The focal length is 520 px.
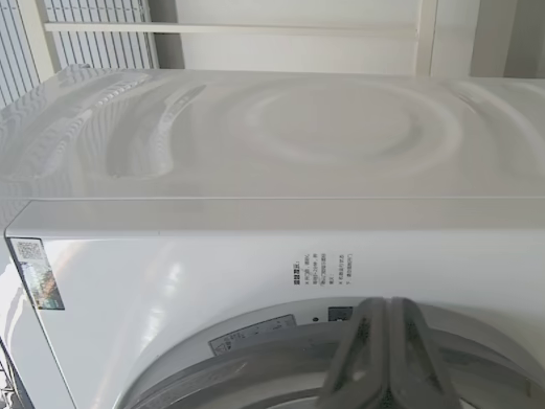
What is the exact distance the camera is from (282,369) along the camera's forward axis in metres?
0.40

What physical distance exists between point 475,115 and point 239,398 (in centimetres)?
44.0

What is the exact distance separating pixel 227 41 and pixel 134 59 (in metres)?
0.23

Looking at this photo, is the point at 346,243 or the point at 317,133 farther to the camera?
the point at 317,133

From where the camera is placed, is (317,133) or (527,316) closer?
(527,316)

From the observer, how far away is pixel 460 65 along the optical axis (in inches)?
53.09

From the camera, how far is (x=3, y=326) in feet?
1.54

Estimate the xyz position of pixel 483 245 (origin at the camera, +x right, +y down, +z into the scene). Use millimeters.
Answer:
(165, 31, 389)

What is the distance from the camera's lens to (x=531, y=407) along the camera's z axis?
15.95 inches

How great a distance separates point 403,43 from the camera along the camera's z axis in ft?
4.39

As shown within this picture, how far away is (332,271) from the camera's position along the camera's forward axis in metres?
0.41

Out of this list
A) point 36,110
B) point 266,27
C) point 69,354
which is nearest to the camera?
point 69,354

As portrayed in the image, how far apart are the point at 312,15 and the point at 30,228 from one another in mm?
1068

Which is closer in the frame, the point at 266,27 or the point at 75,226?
the point at 75,226

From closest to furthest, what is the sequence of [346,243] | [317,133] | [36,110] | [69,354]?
[346,243], [69,354], [317,133], [36,110]

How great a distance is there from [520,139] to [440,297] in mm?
248

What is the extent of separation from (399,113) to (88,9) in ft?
3.26

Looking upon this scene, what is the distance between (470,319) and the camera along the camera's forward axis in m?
0.42

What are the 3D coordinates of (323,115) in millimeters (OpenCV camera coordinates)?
(59, -104, 625)

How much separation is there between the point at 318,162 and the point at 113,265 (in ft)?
0.67

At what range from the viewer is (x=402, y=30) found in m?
1.31

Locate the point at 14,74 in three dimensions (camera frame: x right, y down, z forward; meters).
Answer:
(-0.640, -0.318, 1.477)

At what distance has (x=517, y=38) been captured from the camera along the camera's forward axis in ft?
3.59
